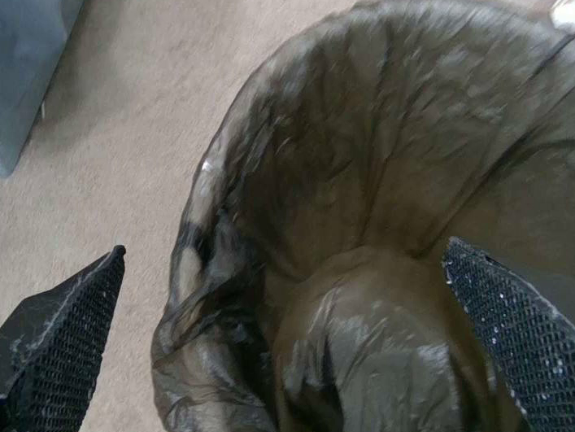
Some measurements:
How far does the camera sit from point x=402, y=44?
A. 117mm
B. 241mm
B. 241mm
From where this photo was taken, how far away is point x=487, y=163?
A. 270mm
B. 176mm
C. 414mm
A. 270mm
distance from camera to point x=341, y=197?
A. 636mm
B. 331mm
B. 331mm
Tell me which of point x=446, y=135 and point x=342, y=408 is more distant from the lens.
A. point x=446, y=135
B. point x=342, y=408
B. point x=342, y=408
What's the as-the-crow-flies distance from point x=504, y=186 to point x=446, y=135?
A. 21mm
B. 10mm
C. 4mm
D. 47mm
D. 47mm
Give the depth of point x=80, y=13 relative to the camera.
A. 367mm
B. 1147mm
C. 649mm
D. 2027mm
C. 649mm
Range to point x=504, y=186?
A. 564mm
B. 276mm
B. 276mm
